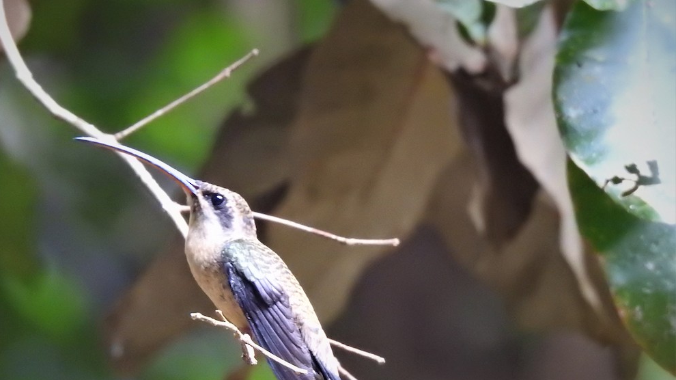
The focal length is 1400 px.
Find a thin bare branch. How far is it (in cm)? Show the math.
Position in the image: (317, 230)
Endpoints: (181, 204), (397, 245)
Span in the image = sqrt((397 - 181)^2 + (245 - 204)^2) = 220 px
Real span: about 6.5 cm
Depth = focal length * real span / span in the image = 1400 * 6.5 / 220 = 41.4 cm
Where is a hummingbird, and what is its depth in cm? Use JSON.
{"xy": [263, 301], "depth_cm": 43.1}
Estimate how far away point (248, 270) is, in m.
0.43
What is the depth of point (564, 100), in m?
0.46
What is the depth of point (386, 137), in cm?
59.0
